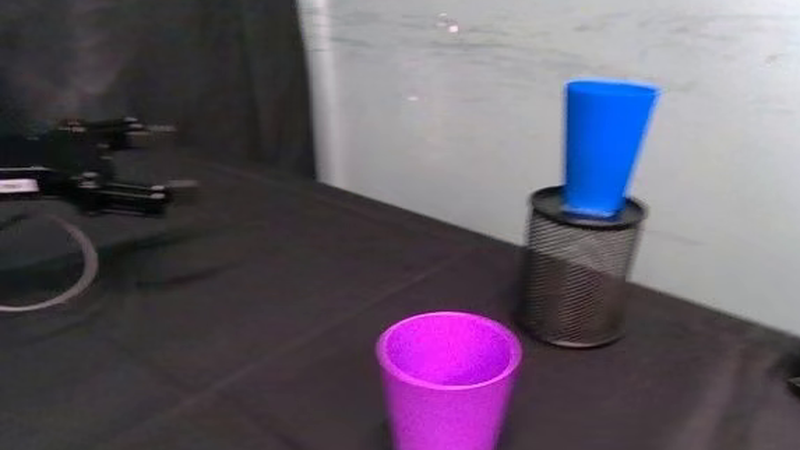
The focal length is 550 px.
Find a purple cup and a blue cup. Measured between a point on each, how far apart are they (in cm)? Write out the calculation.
Purple cup: pixel (448, 364), depth ≈ 29.0 cm
Blue cup: pixel (609, 112), depth ≈ 35.1 cm
Difference across the image ≈ 18.5 cm
Depth difference = 35.1 - 29.0 = 6.1 cm
Total distance = √(difference across the image² + depth difference²) = √(18.5² + 6.1²) = 19.5 cm
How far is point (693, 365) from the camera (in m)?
0.391
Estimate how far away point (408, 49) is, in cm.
91.4
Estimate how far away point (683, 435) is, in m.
0.326
